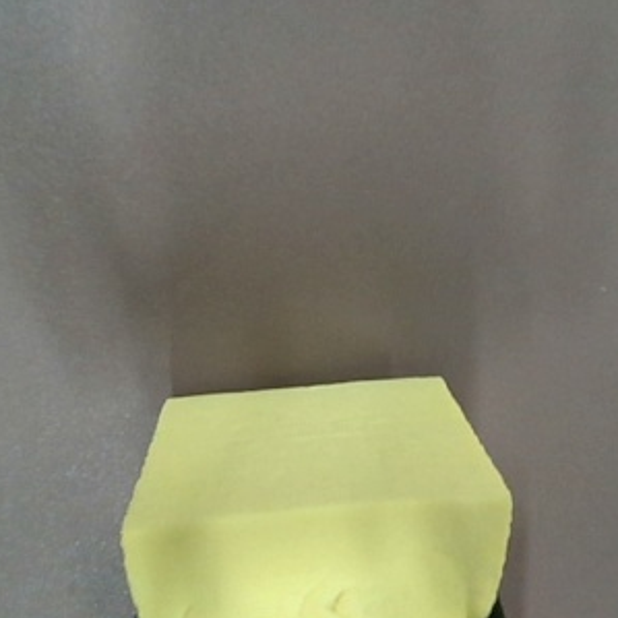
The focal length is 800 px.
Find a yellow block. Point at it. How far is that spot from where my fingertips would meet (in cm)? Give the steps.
Where the fingertips would meet: at (324, 617), depth ~ 16.4 cm
Yellow block: at (319, 530), depth ~ 12.6 cm
Forward = object depth - fingertip depth = 12.6 - 16.4 = -3.8 cm
Right of the fingertips ~ 0.2 cm
Down from the fingertips ~ -2.8 cm
Straight-line distance = sqrt(forward**2 + right**2 + down**2) = sqrt((-3.8)**2 + 0.2**2 + (-2.8)**2) = 4.7 cm
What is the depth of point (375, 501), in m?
0.127
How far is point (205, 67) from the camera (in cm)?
16.4
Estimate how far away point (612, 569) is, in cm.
21.7
